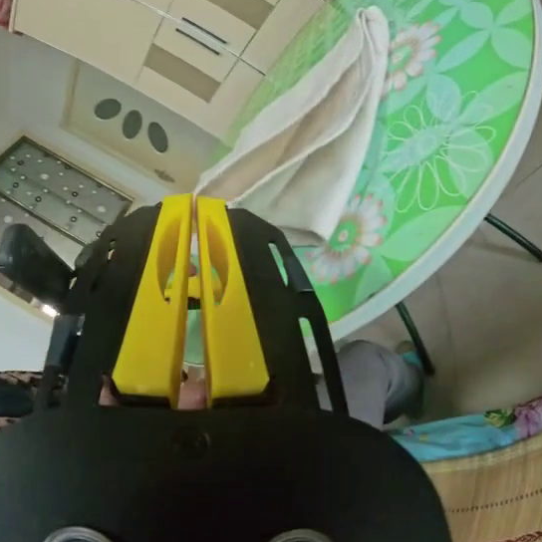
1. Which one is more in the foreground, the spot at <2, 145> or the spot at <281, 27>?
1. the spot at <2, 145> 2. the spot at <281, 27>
2
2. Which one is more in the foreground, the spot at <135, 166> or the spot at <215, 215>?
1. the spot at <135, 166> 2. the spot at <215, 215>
2
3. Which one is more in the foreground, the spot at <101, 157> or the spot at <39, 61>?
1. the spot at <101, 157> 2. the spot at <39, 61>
2
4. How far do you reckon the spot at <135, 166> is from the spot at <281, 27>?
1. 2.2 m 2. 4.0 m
1
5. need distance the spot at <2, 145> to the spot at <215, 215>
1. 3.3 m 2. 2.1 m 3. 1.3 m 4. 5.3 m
1
